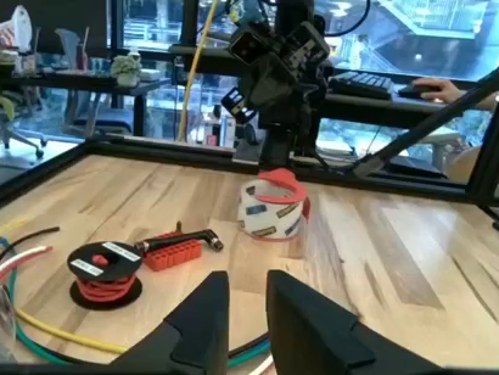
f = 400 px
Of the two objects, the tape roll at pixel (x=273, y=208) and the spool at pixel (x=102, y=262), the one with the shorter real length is the spool.
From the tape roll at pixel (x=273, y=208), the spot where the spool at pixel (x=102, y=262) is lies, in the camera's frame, 17.7 cm left, 5.3 cm down and 12.1 cm back.
